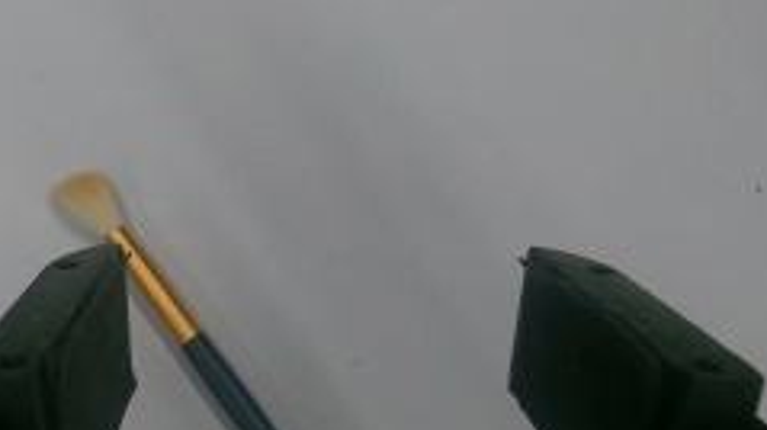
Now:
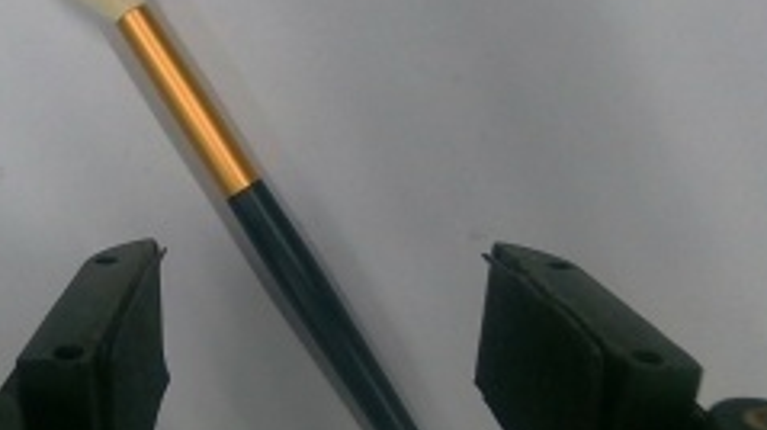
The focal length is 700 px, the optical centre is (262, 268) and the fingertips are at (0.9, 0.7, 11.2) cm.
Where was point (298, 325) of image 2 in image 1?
out of view
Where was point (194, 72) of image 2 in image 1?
[157, 267]
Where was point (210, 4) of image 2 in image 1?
[165, 223]
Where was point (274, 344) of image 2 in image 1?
out of view
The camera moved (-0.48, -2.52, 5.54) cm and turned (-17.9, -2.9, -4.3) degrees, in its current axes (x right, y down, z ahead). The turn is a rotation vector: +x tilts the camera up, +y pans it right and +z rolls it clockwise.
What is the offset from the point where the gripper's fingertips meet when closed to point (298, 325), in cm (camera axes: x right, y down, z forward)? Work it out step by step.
Match in image 1: out of view, so can't triangulate
Estimated depth ≈ 13.3 cm
Right of the camera = (x − centre x) × depth / focal length = (298 − 262) × 13.3 / 700 = 0.7 cm
Down from the camera = (y − centre y) × depth / focal length = (325 − 268) × 13.3 / 700 = 1.1 cm
From the fingertips = (right, down, depth) − fingertips = (0.7, 1.1, 13.3) − (0.9, 0.7, 11.2) = (-0.2, 0.4, 2.1) cm
Between the fingers? no
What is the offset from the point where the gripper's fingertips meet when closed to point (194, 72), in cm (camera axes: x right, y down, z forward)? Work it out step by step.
Match in image 1: (157, 267)
Lens distortion: small
Without the rotation = (157, 267) rotated by (17.9, 2.9, 4.3) degrees = (198, 35)
Shift in y = 35 − 72 = -37 px
Pixels from centre = 35 − 268 = -233 px
Depth = (focal length × move down − pixels from centre × move ahead) / shift = (700 × (-2.52) − (-233) × 5.54) / (-37) = (-1764 − (-1290.82)) / (-37) = -473.18 / (-37) = 12.8 cm
Right of the camera = (x − centre x) × depth / focal length = (194 − 262) × 12.8 / 700 = -1.2 cm
Down from the camera = (y − centre y) × depth / focal length = (72 − 268) × 12.8 / 700 = -3.6 cm
From the fingertips = (right, down, depth) − fingertips = (-1.2, -3.6, 12.8) − (0.9, 0.7, 11.2) = (-2.1, -4.3, 1.6) cm
Between the fingers? no
